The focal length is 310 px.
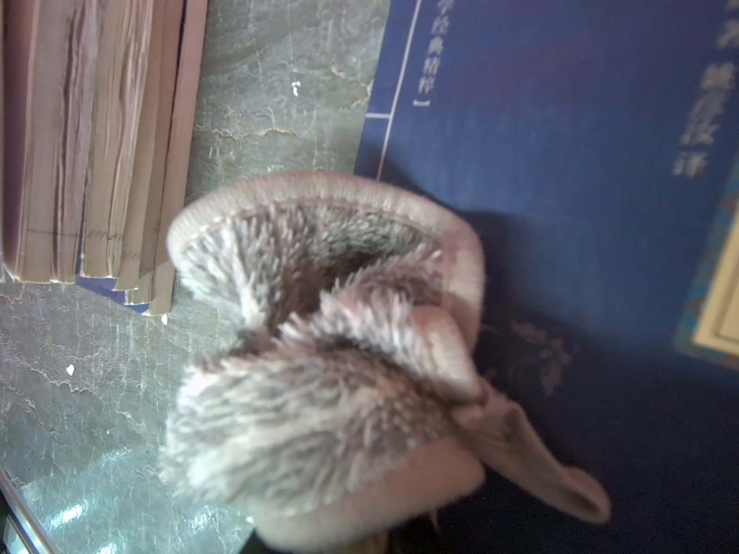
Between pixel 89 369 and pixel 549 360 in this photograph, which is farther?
pixel 89 369

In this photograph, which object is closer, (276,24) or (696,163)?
(696,163)

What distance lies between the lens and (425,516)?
0.063 metres

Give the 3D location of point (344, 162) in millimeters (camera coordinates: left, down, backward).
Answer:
(10, -40, -116)

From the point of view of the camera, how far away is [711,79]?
71mm

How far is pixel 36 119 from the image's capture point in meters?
0.096

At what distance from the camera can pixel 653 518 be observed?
0.077 metres

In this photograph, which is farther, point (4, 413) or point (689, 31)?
point (4, 413)

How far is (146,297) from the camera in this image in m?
0.139

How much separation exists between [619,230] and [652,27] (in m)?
0.043

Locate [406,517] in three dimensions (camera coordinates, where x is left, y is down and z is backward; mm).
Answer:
(-6, 41, -58)

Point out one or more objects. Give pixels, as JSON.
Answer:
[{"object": "cloth", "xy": [320, 345]}]

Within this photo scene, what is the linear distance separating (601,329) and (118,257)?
0.165m

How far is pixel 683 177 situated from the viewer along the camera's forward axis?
0.237 feet

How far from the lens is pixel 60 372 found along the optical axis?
19.8 cm

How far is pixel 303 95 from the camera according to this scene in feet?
0.404

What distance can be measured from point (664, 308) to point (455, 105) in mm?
68

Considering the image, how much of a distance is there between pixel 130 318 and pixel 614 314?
213 mm
